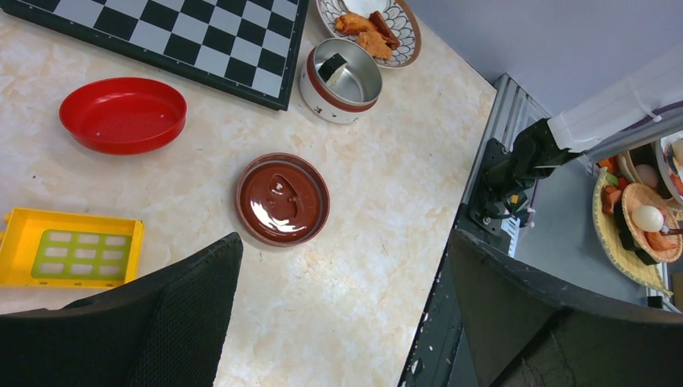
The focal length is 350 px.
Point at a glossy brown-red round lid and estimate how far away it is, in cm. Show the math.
Location: (283, 205)
Edges: (268, 160), (295, 241)
Span in the image = √((295 − 268)² + (241 − 160)²) = 85 px
Real span ≈ 10.6 cm
Depth = focal length × real span ÷ span in the image = 350 × 10.6 ÷ 85 = 43.6 cm
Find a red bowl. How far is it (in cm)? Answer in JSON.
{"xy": [122, 114], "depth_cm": 37.4}
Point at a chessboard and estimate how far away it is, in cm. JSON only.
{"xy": [224, 42], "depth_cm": 45.1}
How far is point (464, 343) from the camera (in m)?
0.486
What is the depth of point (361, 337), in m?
0.426
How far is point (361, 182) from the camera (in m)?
0.504
